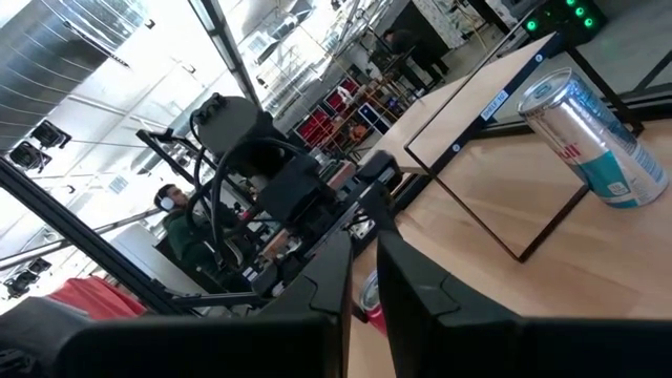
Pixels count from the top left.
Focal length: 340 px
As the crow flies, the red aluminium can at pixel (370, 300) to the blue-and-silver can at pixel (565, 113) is 23 cm.
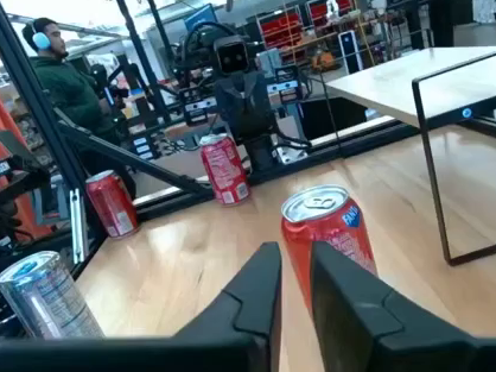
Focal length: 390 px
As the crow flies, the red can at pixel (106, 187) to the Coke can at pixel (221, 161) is 22 cm.
